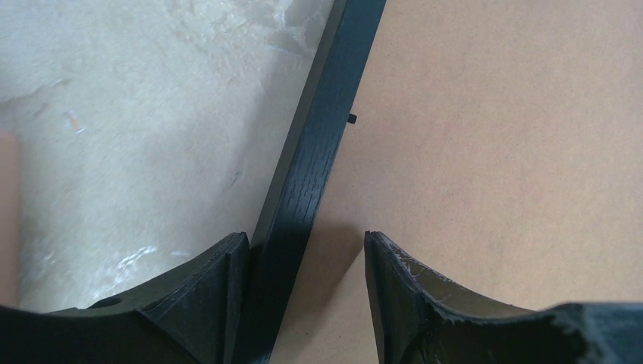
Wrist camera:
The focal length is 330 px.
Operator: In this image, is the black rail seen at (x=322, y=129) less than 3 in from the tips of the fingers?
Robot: Yes.
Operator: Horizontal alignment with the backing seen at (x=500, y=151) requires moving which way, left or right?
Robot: Right.
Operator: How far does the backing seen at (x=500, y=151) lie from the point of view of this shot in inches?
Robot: 7.7 in.
